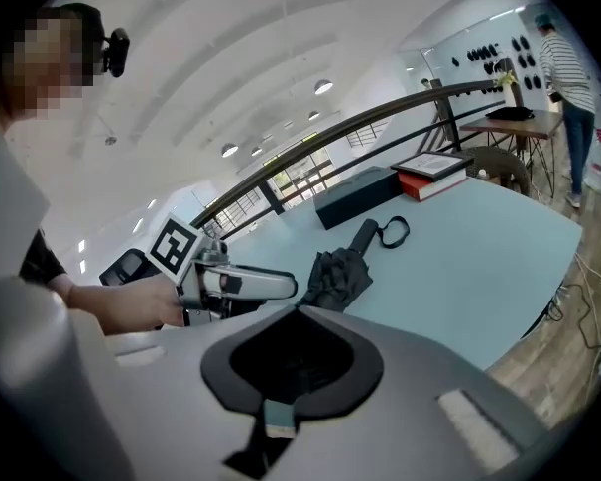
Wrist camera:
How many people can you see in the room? Two people
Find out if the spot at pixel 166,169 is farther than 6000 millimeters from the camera no
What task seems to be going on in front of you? Someone seems to be using a hand-held gripper to handle a folded item on the table.
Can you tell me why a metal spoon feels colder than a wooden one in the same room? Metal conducts heat away from your hand faster than wood does, so it feels colder.
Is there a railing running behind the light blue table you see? Yes, a dark railing runs behind the table.
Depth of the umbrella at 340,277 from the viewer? approx. 193 millimeters
